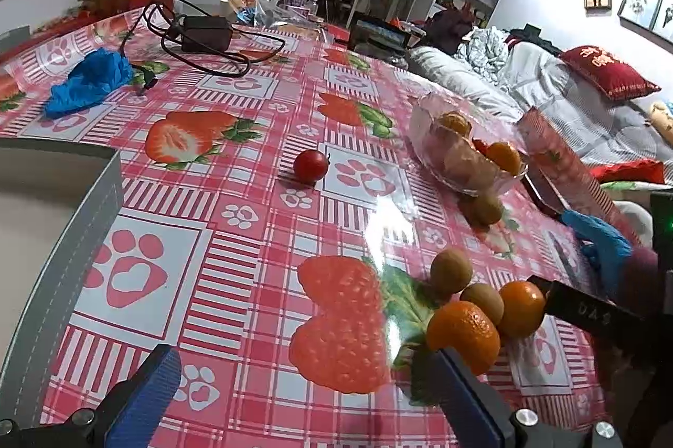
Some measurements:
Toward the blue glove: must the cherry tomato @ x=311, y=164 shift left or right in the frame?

left

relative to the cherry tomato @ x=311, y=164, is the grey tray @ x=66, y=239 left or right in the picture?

left

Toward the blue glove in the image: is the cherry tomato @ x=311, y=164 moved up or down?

up

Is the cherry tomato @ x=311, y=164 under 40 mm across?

Yes

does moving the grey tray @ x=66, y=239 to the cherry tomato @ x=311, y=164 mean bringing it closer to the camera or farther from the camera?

farther

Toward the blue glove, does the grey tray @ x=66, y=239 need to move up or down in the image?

up

